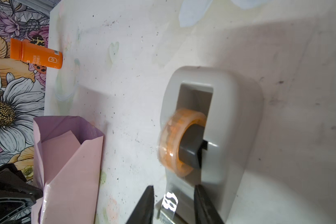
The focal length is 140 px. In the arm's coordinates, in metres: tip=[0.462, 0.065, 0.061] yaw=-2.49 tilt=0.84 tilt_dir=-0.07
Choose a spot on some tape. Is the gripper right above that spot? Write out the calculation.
Tape: pixel (169, 202)
Spot straight below the gripper: (183, 187)
Error right in the image ≈ -0.010 m
Error up in the image ≈ -0.014 m
Image right, in the arm's axes = (cos(yaw), sin(yaw)) = (cos(-2.49), sin(-2.49)) = (-0.795, -0.606)
Image up, in the arm's axes = (-sin(yaw), cos(yaw)) = (0.606, -0.795)
Move = error right · image right + error up · image up = -0.010 · (-0.795, -0.606) + (-0.014) · (0.606, -0.795) = (-0.001, 0.017) m
New position = tip + move = (0.462, 0.065) + (-0.001, 0.017) = (0.461, 0.082) m
Length of the move = √((-0.001)² + 0.017²) = 0.017 m
Lined up (within 0.02 m)? 0.017 < 0.02, so yes
